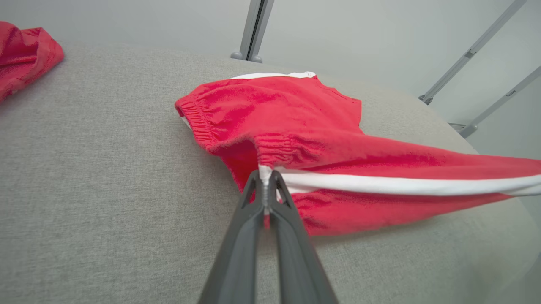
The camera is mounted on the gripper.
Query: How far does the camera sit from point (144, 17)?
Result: Estimated at 0.540 m.
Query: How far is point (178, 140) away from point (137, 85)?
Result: Approximately 0.106 m.
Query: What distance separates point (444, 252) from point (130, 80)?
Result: About 0.450 m, straight-line.
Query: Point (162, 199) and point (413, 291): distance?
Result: 0.262 m
